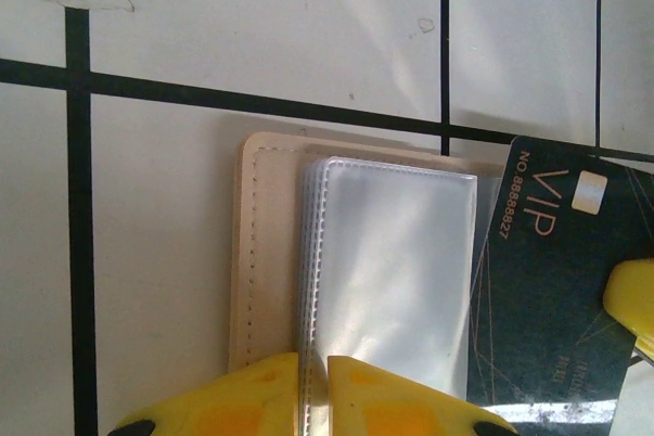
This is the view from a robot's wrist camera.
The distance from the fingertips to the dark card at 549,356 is 7.5 centimetres.
